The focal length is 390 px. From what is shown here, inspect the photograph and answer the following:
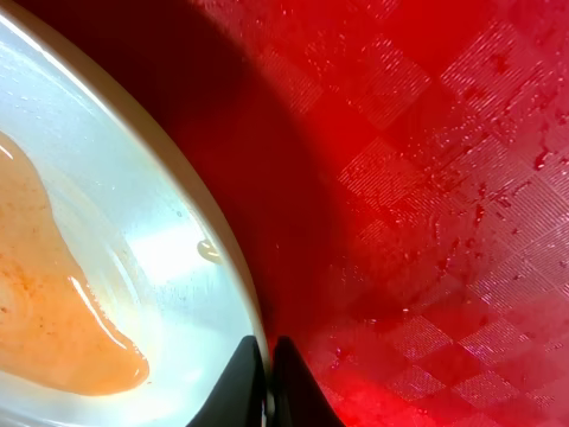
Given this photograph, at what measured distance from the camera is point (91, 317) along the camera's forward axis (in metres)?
0.10

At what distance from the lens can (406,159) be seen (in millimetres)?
74

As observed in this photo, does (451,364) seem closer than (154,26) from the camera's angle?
No

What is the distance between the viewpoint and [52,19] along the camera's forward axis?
2.72 inches

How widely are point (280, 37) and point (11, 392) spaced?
0.15 meters

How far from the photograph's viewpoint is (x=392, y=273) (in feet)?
0.29

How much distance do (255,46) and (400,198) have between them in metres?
0.04

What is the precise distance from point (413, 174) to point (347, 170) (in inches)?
0.49

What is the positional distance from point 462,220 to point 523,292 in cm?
2.3

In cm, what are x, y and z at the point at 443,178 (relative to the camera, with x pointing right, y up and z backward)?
(3.0, 0.7, -7.4)

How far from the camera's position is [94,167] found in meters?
0.08

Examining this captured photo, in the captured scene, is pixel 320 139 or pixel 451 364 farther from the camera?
pixel 451 364

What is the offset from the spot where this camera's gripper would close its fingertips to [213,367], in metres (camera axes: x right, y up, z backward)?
(-0.015, -0.007, -0.010)

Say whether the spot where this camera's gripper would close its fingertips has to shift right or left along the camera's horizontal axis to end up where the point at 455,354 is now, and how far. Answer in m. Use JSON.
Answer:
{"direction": "right", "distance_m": 0.047}

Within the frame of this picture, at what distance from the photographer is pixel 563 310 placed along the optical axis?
0.09 meters

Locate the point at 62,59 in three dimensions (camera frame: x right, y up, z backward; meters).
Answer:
(-0.041, 0.028, -0.069)

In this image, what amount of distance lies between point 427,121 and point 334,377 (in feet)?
0.25

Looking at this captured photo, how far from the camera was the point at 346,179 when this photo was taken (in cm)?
7.8

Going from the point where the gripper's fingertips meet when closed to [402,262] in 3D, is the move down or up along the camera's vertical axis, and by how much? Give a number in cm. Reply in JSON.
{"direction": "up", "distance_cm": 2.4}

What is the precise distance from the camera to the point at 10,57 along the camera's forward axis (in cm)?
6.9

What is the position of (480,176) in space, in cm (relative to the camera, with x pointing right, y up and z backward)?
(3.6, 0.7, -7.3)

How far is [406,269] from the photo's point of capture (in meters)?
0.09

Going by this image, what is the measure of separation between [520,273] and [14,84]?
0.358 ft

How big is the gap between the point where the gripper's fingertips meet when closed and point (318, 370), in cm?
2.2
